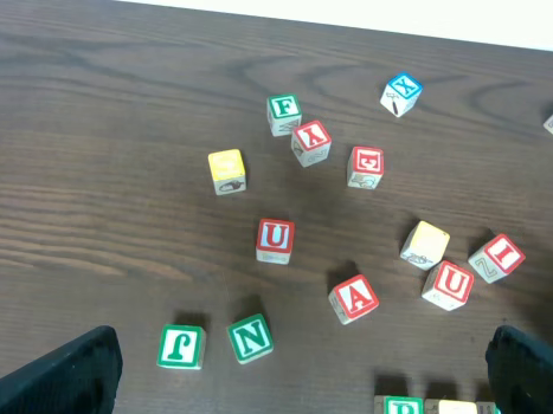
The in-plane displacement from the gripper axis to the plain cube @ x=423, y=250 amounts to 10.9 cm right and 10.9 cm down.
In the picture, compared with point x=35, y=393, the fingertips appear higher.
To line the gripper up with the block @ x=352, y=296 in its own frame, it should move 4.2 cm right and 13.0 cm down.
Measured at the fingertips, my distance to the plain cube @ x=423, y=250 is 27.3 cm.
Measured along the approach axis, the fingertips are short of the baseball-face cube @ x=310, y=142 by 30.2 cm.
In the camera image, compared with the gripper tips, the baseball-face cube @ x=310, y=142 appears higher.
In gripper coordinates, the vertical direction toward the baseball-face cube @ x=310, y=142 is down.
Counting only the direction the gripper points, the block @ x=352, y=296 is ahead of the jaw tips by 18.6 cm.
